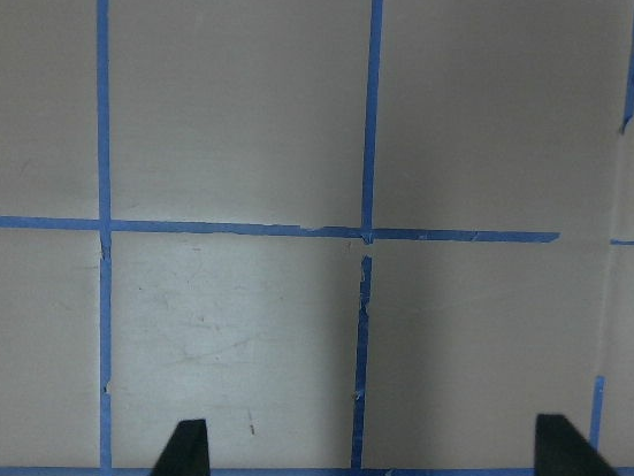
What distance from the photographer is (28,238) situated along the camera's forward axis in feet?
1.599

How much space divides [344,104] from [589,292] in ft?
0.982

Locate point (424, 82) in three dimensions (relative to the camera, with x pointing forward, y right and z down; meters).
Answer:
(0.486, 0.098, -0.142)

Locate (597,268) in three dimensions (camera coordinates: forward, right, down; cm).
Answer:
(51.3, 27.2, 3.0)

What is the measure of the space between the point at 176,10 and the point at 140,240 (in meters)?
0.207

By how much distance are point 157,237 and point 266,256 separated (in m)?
0.101

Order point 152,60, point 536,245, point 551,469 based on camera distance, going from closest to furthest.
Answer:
point 551,469, point 152,60, point 536,245

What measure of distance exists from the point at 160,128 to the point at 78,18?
0.115m

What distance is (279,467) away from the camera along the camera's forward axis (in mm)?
522

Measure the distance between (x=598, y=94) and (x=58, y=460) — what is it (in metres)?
0.617

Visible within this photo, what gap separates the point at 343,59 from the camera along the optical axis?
0.480m

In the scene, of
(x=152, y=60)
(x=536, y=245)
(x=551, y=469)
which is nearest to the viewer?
(x=551, y=469)

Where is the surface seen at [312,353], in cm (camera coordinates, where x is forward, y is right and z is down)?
(51.1, -0.4, 11.1)

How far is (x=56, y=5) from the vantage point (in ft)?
1.526

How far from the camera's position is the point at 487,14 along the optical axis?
481mm

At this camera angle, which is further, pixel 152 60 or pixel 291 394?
pixel 291 394

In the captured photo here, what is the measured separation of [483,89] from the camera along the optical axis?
0.489 m

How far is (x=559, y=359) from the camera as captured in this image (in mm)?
522

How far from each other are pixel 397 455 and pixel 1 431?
0.379m

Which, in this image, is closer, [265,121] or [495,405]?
[265,121]

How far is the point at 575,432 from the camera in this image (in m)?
0.130

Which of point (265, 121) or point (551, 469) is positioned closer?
point (551, 469)

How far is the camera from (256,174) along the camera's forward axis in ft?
1.604
